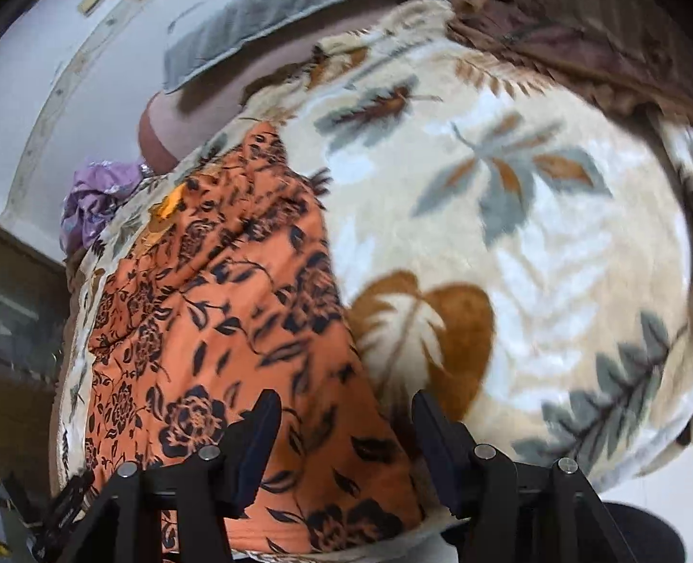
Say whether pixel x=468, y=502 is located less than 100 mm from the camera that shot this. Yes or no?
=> Yes
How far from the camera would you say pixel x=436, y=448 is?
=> 79 mm
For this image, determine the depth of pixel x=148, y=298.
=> 329 mm
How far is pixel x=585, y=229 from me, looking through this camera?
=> 144 mm
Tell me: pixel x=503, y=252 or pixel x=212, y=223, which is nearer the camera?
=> Pixel x=503, y=252
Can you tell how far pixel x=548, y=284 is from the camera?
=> 145 mm
